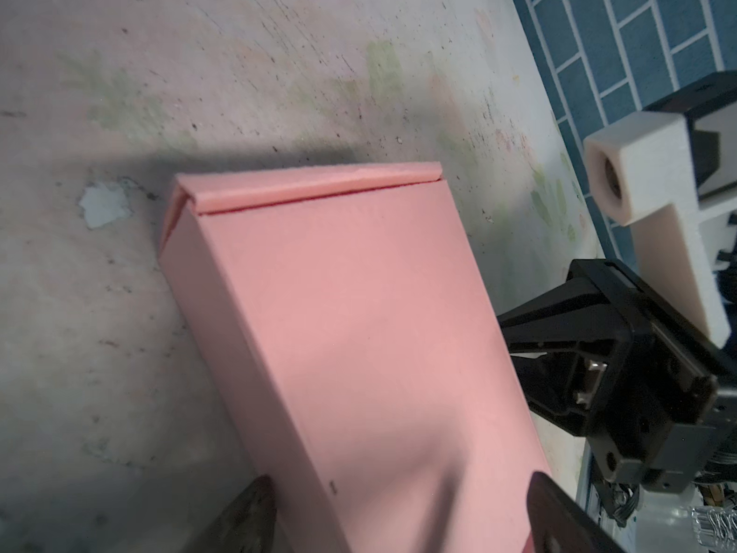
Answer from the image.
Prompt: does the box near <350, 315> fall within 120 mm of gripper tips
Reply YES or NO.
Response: YES

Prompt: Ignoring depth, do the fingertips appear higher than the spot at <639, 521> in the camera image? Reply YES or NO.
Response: YES

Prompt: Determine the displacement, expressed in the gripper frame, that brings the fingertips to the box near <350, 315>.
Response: left: 13 mm; up: 45 mm; forward: 18 mm

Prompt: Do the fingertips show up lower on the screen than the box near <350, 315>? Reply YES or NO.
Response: YES

